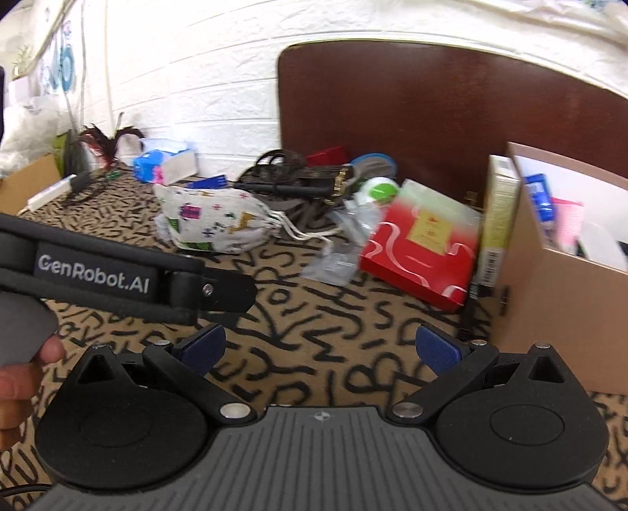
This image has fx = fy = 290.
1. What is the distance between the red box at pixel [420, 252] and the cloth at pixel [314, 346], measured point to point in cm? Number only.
12.8
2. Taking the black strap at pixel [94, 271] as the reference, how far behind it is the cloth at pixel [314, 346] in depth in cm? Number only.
15.9
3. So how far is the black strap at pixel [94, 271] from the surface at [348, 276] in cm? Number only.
23.0
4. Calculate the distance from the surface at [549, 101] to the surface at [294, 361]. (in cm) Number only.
41.7
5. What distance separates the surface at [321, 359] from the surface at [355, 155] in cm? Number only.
32.3
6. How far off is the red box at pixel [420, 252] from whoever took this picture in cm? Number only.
26.2
